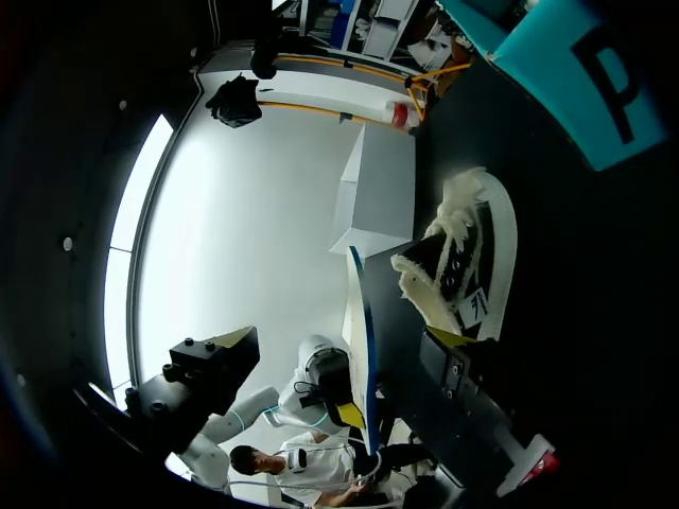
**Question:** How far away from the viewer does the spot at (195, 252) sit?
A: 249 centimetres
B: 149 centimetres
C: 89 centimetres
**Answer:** B

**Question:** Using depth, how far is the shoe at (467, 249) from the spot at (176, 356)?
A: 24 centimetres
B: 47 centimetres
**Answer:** A

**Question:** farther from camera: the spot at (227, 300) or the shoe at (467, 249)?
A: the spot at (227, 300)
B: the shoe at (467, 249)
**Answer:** A

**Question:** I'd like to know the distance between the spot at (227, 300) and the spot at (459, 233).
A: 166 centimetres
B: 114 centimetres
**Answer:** A

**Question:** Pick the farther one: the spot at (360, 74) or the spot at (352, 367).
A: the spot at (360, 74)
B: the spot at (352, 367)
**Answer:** A

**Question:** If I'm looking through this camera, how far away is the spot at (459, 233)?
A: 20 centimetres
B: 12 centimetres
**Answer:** A

